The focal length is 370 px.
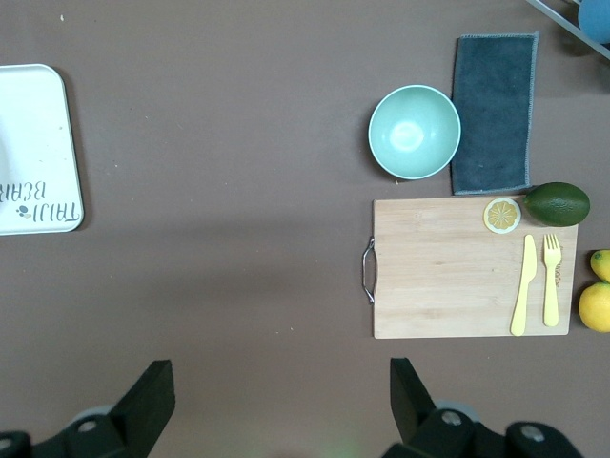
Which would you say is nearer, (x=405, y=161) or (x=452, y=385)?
(x=405, y=161)

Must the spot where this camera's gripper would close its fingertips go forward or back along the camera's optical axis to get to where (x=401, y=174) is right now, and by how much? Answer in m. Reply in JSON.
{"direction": "forward", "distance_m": 0.392}

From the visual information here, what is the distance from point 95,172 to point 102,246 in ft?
0.41

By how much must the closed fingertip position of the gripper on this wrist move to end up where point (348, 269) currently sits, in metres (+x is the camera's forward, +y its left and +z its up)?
(0.458, -0.080, -0.006)

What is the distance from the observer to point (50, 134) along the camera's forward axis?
59.9 cm

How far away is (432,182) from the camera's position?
596 millimetres

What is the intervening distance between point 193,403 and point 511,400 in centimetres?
57.1

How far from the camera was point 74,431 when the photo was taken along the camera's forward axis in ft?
0.33

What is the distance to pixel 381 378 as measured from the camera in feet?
2.14

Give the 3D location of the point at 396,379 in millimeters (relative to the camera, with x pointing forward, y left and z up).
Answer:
(138, -33, -56)

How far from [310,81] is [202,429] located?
25.34 inches

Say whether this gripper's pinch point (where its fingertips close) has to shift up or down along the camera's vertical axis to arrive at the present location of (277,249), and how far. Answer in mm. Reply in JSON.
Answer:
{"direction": "up", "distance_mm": 28}

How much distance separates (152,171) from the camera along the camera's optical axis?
605 millimetres

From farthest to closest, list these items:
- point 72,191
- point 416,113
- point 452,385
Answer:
point 452,385
point 72,191
point 416,113

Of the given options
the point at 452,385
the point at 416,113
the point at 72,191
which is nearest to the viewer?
the point at 416,113

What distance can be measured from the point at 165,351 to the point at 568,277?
0.70m

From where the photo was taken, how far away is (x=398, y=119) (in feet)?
1.87

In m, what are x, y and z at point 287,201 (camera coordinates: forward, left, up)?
(0.607, 0.032, 0.047)

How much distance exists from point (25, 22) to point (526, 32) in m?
0.78

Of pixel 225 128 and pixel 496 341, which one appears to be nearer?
pixel 225 128

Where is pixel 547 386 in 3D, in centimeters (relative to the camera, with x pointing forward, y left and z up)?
(64.4, -42.4, -27.6)

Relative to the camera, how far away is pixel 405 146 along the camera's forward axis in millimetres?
580

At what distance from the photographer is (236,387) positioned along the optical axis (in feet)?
2.18

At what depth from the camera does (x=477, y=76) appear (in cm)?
56.4

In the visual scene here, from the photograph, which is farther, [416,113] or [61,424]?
[61,424]

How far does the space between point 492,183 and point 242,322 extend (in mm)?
476

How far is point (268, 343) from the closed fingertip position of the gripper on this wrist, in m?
0.51
